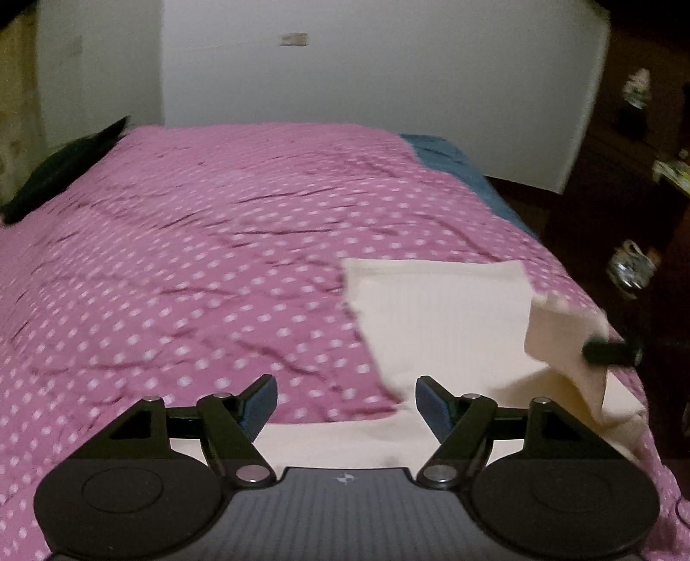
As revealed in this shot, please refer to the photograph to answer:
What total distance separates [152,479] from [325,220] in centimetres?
39.7

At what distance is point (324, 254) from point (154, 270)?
214 millimetres

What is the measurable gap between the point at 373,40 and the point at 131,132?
1549 mm

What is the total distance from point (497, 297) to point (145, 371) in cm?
41.6

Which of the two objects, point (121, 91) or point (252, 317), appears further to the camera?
point (121, 91)

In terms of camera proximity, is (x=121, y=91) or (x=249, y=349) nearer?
(x=249, y=349)

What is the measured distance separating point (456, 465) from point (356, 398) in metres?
0.221

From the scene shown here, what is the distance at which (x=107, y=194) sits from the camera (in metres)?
0.498

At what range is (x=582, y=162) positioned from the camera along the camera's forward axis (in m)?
2.000

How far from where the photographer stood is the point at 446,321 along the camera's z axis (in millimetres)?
345

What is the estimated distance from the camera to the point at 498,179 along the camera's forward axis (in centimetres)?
232.3

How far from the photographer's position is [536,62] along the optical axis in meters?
1.561

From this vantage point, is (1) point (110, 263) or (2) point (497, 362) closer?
(2) point (497, 362)

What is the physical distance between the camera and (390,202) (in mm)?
439

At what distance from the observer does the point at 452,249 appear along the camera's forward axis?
435 mm

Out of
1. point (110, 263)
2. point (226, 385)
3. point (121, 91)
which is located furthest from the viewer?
point (121, 91)

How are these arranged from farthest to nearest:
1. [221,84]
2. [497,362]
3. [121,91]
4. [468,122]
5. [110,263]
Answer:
[468,122] > [221,84] > [121,91] > [110,263] > [497,362]

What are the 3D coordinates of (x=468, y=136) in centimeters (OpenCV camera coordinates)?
(91.2, -124.9, 204.8)

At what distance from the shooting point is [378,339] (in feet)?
1.012

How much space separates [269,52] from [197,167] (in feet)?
4.955

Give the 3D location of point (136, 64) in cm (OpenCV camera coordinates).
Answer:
(-116.8, -132.3, 111.0)

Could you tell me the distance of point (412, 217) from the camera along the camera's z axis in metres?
0.433

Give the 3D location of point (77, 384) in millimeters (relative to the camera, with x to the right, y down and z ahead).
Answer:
(-272, 83, 230)
